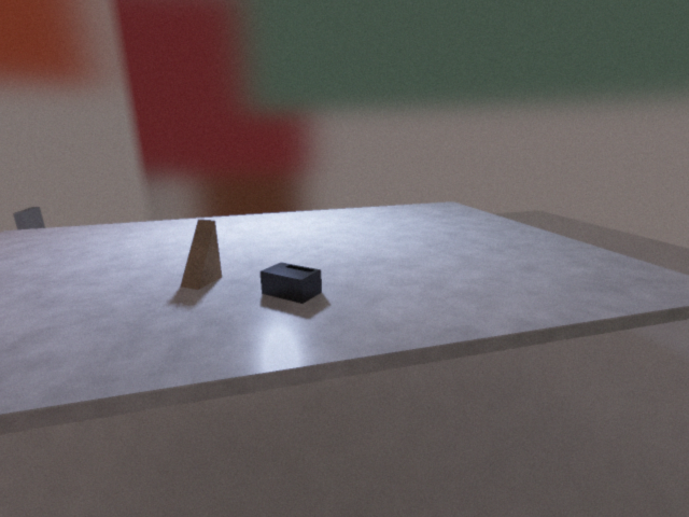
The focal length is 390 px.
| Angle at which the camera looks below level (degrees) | 18 degrees |
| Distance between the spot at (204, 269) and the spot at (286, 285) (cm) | 21.6 cm |
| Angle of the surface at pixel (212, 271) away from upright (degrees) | 0 degrees |
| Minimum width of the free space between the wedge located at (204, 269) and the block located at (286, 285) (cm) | 14.6 cm |
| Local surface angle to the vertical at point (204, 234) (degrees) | 31 degrees |
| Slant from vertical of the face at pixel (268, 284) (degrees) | 0 degrees |
